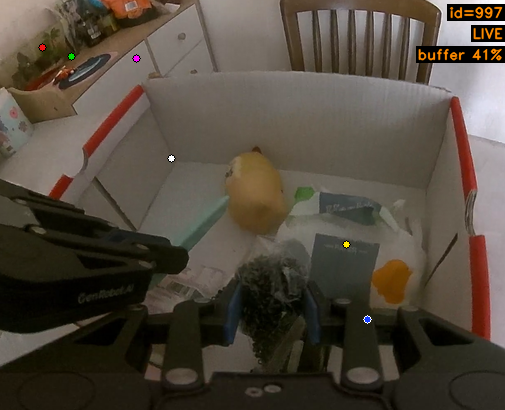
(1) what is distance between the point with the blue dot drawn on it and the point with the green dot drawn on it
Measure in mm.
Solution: 963
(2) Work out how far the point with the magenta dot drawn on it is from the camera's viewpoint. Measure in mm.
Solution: 661
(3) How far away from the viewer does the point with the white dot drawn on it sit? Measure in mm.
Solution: 337
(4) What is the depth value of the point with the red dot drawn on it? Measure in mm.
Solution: 596
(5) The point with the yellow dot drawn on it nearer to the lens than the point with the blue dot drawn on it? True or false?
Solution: False
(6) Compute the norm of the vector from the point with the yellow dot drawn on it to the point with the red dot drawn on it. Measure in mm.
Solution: 868
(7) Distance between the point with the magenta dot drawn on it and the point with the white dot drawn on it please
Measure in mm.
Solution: 490
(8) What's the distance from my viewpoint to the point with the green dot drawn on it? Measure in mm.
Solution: 704
